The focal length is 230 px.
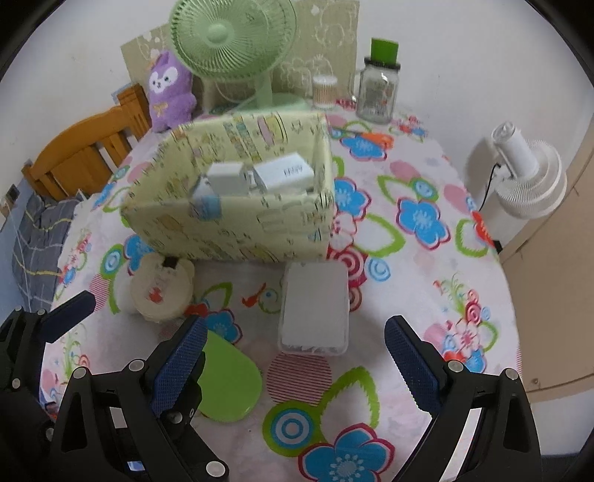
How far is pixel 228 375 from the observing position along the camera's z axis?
17.9cm

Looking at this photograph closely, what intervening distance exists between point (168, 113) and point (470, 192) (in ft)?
3.431

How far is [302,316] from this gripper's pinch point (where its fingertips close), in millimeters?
59

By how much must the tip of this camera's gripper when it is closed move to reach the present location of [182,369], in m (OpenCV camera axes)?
(-0.050, 0.013, -0.048)

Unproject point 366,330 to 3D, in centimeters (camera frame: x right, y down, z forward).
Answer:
(6.8, 7.3, 20.3)

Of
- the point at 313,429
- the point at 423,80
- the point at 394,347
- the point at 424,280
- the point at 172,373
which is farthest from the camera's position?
the point at 423,80

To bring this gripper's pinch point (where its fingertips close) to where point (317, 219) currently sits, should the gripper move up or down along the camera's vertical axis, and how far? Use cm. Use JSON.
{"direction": "up", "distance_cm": 6.3}

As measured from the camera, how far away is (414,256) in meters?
0.240

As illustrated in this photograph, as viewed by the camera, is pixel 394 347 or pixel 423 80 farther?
pixel 423 80

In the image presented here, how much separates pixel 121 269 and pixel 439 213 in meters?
0.450

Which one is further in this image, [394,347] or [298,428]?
[298,428]

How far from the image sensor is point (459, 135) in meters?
0.509

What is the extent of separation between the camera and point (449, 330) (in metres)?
0.193

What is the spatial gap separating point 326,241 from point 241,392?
15.6 centimetres

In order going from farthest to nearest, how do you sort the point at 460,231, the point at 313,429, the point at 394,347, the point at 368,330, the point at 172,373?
the point at 460,231
the point at 368,330
the point at 313,429
the point at 394,347
the point at 172,373

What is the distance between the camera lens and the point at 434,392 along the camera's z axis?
5.7 cm

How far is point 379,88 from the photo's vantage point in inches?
13.03

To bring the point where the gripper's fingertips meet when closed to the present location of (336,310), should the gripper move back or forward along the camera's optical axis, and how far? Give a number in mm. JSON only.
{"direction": "forward", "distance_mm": 58}

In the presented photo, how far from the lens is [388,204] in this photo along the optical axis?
281mm

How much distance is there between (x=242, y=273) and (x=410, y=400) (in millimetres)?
217

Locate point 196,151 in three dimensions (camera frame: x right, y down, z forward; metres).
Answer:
(-0.140, -0.145, 0.277)

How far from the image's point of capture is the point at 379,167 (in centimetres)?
32.4

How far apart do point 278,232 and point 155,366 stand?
14.0 centimetres

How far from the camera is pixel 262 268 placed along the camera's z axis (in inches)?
9.53

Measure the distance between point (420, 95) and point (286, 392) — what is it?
2.282 ft

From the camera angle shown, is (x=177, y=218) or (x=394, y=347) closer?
(x=394, y=347)

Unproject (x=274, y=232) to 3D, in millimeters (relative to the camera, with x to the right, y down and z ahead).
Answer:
(-17, -18, 187)
